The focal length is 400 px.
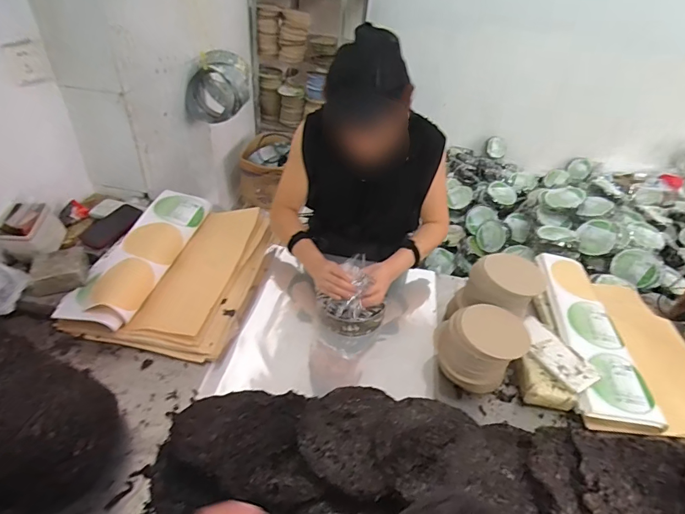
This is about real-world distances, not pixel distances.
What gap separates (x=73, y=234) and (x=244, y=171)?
998mm

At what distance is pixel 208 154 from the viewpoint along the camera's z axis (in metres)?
1.517

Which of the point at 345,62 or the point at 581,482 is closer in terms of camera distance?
the point at 581,482

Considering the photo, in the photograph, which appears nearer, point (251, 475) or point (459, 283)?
point (251, 475)

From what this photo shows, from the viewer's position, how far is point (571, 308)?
0.995 metres

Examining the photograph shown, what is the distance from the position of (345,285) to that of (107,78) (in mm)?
737

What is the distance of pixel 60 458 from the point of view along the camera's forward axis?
0.589m

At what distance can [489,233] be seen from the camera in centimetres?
188.4

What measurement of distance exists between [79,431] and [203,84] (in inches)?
42.96

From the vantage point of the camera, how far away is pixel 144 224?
104.0 cm

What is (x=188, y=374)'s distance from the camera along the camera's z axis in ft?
2.738

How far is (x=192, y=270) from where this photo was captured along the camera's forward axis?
1043 mm

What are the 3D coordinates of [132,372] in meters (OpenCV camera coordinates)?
(-0.431, 0.238, 0.830)

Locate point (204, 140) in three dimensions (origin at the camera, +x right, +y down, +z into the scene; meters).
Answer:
(-0.490, -0.415, 1.435)

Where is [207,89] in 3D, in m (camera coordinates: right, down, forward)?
(-0.447, -0.555, 1.340)

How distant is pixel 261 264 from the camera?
1088 mm

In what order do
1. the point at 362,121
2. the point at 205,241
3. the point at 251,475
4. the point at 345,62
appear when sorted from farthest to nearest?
the point at 205,241 → the point at 362,121 → the point at 345,62 → the point at 251,475

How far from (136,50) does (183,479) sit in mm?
986

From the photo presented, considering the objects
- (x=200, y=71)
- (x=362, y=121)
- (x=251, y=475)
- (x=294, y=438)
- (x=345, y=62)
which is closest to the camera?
(x=251, y=475)

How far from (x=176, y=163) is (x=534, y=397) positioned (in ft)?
3.945

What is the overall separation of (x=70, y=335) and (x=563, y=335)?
110.6 cm

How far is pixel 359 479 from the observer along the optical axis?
608 millimetres

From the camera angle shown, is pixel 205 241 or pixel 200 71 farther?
pixel 200 71
